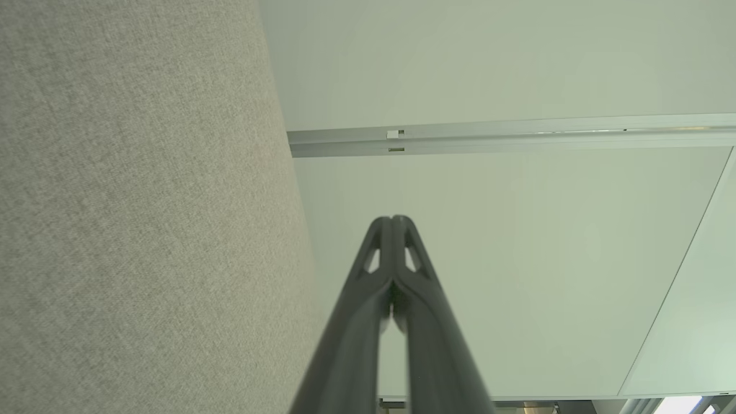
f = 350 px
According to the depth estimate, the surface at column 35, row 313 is 0.139 m from the camera.
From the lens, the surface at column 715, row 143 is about 0.621 m away.
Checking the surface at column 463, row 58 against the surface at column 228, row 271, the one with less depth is the surface at column 228, row 271.
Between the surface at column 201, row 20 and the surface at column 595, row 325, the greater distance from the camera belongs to the surface at column 595, row 325.
